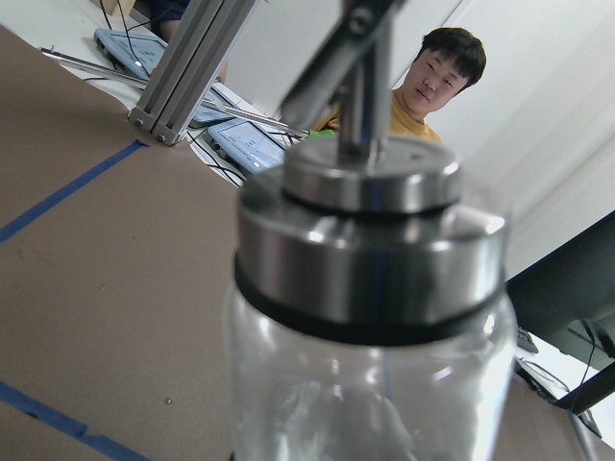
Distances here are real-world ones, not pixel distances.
point-to-point distance the spot at pixel x=200, y=66–the spot at pixel x=127, y=156:
14 cm
the spot at pixel x=200, y=66 distance from viewpoint:
52 cm
the spot at pixel x=61, y=154 z-depth:
45 cm
distance from camera to the spot at pixel x=214, y=150:
89 cm
depth to the spot at pixel x=81, y=51:
84 cm
depth to the spot at pixel x=431, y=99:
147 cm
distance between the spot at pixel x=61, y=154 and the spot at pixel x=214, y=150:
46 cm
